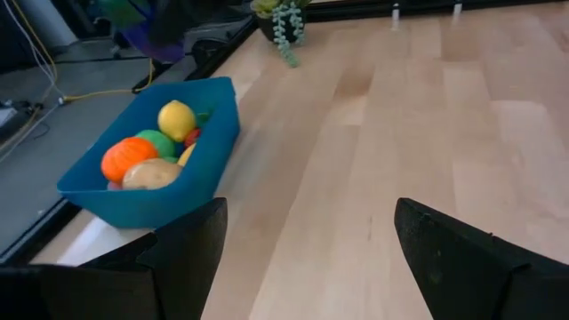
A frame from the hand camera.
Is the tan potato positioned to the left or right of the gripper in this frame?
left
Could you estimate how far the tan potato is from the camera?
24.9 cm
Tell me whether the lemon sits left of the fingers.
yes
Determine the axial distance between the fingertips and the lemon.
24.1 cm
